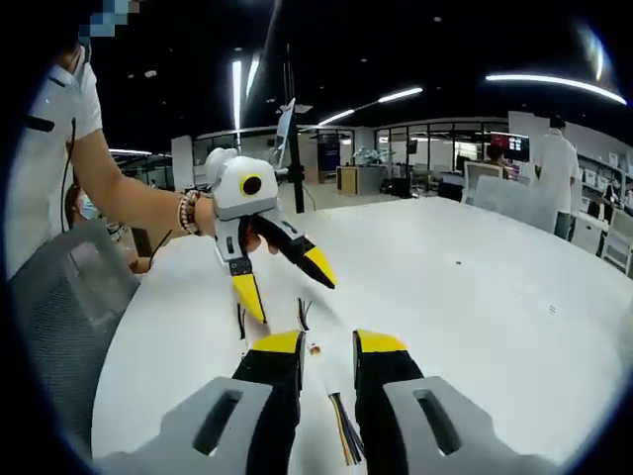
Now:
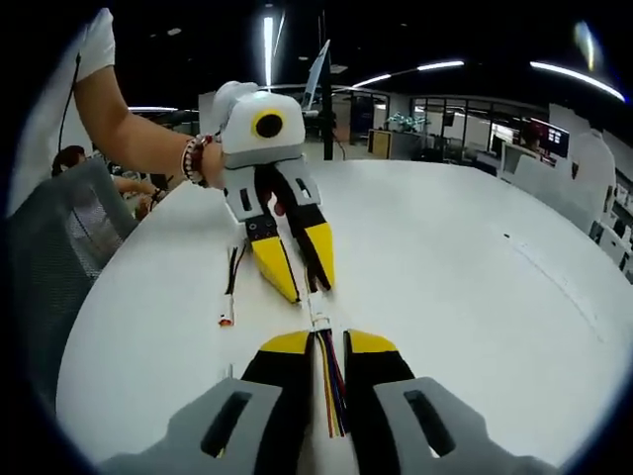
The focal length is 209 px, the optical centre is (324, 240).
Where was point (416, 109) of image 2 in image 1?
[380, 140]
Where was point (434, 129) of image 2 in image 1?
[399, 158]
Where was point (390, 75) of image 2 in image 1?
[353, 110]
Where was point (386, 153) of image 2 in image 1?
[354, 189]
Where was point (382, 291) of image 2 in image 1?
[353, 323]
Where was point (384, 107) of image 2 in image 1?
[349, 142]
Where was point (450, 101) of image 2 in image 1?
[412, 128]
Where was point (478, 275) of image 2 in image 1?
[429, 300]
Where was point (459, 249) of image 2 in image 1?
[414, 282]
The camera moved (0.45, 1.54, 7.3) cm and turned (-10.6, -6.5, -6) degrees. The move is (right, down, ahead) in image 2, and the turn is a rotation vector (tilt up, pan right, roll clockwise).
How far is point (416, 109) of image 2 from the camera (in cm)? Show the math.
Same point in image 1: (380, 140)
Lens distortion: too large to triangulate
Depth by eye ≈ 480.1 cm
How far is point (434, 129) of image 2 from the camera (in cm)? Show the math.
Same point in image 1: (399, 158)
Lens distortion: too large to triangulate
Depth by eye ≈ 444.1 cm
